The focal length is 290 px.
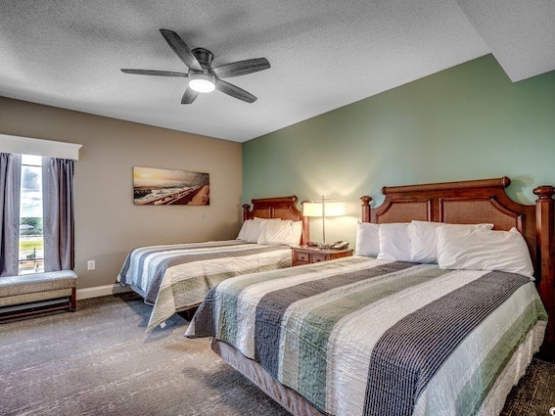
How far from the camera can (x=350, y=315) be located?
1334mm

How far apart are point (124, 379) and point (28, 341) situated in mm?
1370

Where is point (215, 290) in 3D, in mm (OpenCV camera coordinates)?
(-424, 564, 1994)

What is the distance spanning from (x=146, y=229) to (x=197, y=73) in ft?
9.49

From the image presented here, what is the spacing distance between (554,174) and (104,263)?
5117mm

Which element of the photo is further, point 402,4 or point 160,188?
point 160,188

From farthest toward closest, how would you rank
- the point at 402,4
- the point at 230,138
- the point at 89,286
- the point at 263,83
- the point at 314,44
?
the point at 230,138, the point at 89,286, the point at 263,83, the point at 314,44, the point at 402,4

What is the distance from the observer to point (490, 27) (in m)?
1.86

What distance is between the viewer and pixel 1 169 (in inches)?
135

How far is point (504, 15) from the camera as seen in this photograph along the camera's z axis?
1.75 m

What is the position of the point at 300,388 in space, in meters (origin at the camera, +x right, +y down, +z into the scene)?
(0.11, 0.85, 1.37)

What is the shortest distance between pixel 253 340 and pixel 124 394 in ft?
3.27

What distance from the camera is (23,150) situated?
11.4 ft

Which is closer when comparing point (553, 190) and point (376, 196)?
point (553, 190)

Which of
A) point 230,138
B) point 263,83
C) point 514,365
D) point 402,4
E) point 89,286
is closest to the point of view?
point 514,365

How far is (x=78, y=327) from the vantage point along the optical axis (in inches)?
117

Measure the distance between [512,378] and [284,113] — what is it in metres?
3.58

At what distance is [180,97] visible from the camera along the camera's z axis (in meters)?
3.53

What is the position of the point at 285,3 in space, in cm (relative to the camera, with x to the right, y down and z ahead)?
(5, -138, 197)

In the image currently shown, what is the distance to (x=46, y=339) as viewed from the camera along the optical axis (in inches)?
107

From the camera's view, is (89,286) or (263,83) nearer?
(263,83)

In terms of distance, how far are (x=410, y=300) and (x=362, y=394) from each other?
62cm

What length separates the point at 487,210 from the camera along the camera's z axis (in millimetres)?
2624
